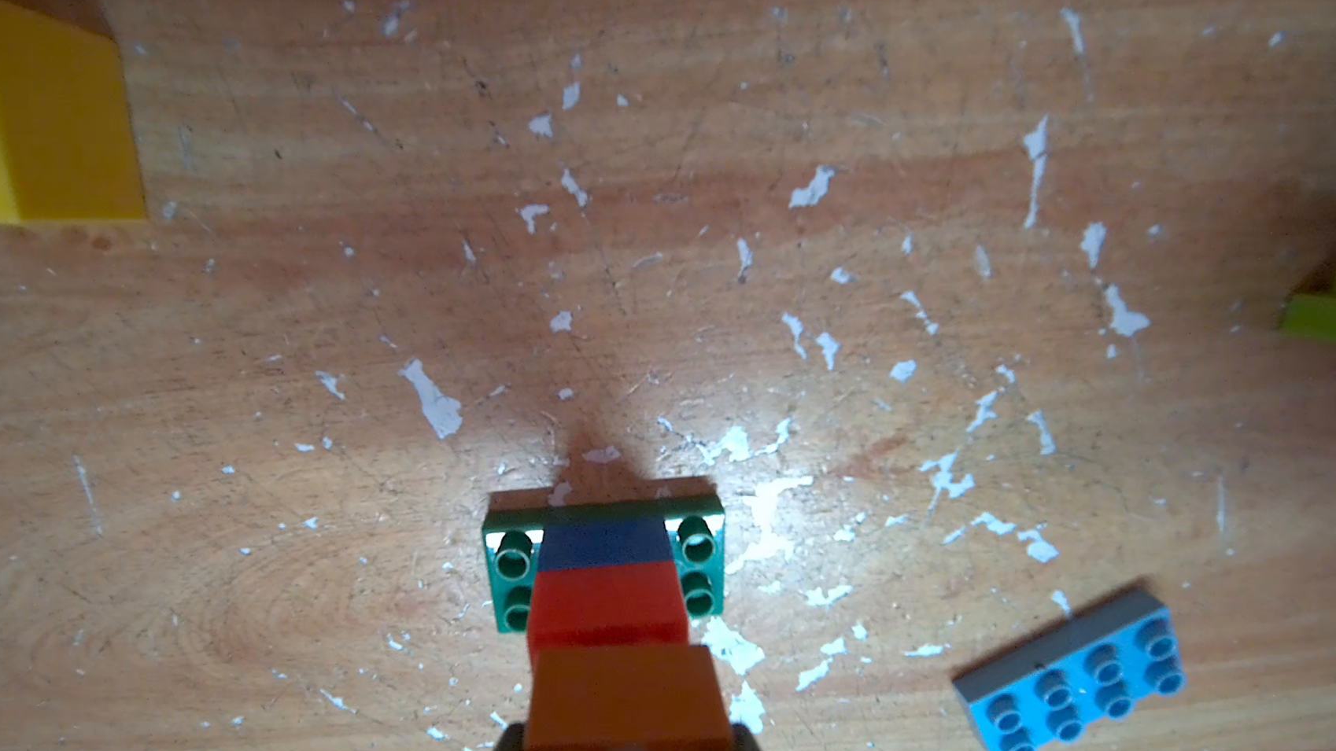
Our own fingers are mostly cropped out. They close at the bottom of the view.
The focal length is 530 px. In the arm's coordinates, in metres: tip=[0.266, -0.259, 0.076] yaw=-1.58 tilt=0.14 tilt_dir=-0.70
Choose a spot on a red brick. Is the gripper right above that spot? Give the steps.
Red brick: at (605, 605)
Where the gripper would land: (620, 748)
Error right in the image ~ -0.001 m
Error up in the image ~ 0.015 m
Image right, in the arm's axes = (cos(yaw), sin(yaw)) = (cos(-1.58), sin(-1.58)) = (-0.009, -1.000)
Image up, in the arm's axes = (-sin(yaw), cos(yaw)) = (1.000, -0.009)
Move = error right * image right + error up * image up = -0.001 * (-0.009, -1.000) + 0.015 * (1.000, -0.009) = (0.015, 0.001) m
Target = tip + move = (0.266, -0.259) + (0.015, 0.001) = (0.281, -0.258) m
Length of the move = sqrt(0.015**2 + 0.001**2) = 0.015 m
Lined up (within 0.02 m)? 0.015 < 0.02, so yes
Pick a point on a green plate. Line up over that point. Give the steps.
Green plate: at (699, 556)
Where the gripper would land: (620, 748)
Error right in the image ~ 0.025 m
Error up in the image ~ 0.007 m
Image right, in the arm's axes = (cos(yaw), sin(yaw)) = (cos(-1.58), sin(-1.58)) = (-0.009, -1.000)
Image up, in the arm's axes = (-sin(yaw), cos(yaw)) = (1.000, -0.009)
Move = error right * image right + error up * image up = 0.025 * (-0.009, -1.000) + 0.007 * (1.000, -0.009) = (0.007, -0.025) m
Target = tip + move = (0.266, -0.259) + (0.007, -0.025) = (0.273, -0.284) m
Length of the move = sqrt(0.007**2 + (-0.025)**2) = 0.026 m
Lined up already (within 0.02 m)? 0.026 >= 0.02, so no
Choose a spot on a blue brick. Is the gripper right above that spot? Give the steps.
Blue brick: at (605, 544)
Where the gripper would land: (620, 748)
Error right in the image ~ 0.000 m
Error up in the image ~ 0.016 m
Image right, in the arm's axes = (cos(yaw), sin(yaw)) = (cos(-1.58), sin(-1.58)) = (-0.009, -1.000)
Image up, in the arm's axes = (-sin(yaw), cos(yaw)) = (1.000, -0.009)
Move = error right * image right + error up * image up = 0.000 * (-0.009, -1.000) + 0.016 * (1.000, -0.009) = (0.016, 0.000) m
Target = tip + move = (0.266, -0.259) + (0.016, 0.000) = (0.282, -0.259) m
Length of the move = sqrt(0.016**2 + 0.000**2) = 0.016 m
Lined up (within 0.02 m)? 0.016 < 0.02, so yes
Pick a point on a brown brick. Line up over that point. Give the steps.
Brown brick: at (625, 695)
Where the gripper would land: (620, 748)
Error right in the image ~ 0.000 m
Error up in the image ~ 0.018 m
Image right, in the arm's axes = (cos(yaw), sin(yaw)) = (cos(-1.58), sin(-1.58)) = (-0.009, -1.000)
Image up, in the arm's axes = (-sin(yaw), cos(yaw)) = (1.000, -0.009)
Move = error right * image right + error up * image up = 0.000 * (-0.009, -1.000) + 0.018 * (1.000, -0.009) = (0.018, 0.000) m
Target = tip + move = (0.266, -0.259) + (0.018, 0.000) = (0.284, -0.259) m
Length of the move = sqrt(0.018**2 + 0.000**2) = 0.018 m
Lined up already (within 0.02 m)? 0.018 < 0.02, so yes
